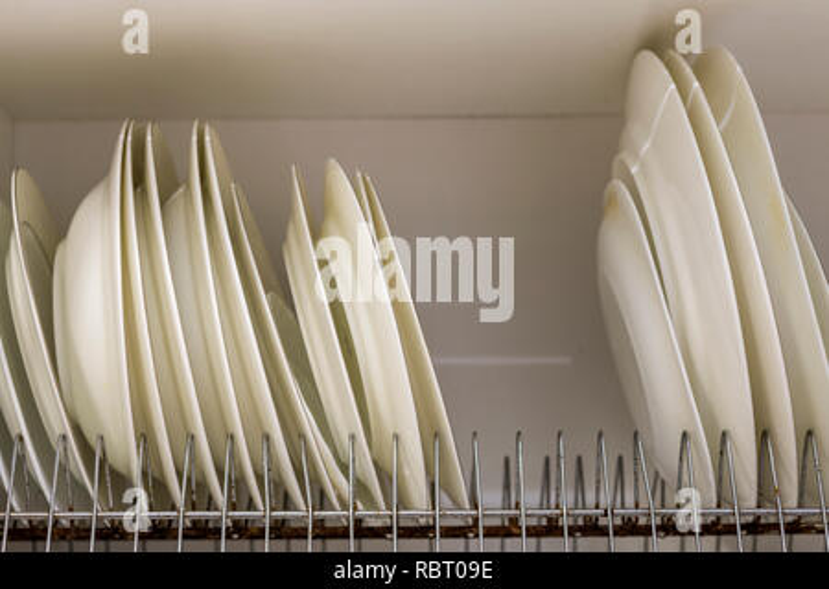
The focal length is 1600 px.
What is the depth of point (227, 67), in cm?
102.5
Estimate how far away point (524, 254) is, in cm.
104.3
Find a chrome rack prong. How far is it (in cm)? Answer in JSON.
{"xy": [774, 488], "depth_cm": 88.2}
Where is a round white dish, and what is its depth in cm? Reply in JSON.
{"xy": [747, 284], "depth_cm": 87.9}
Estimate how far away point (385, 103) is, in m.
1.076
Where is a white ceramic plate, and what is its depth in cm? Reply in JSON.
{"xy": [691, 262], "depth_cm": 89.5}
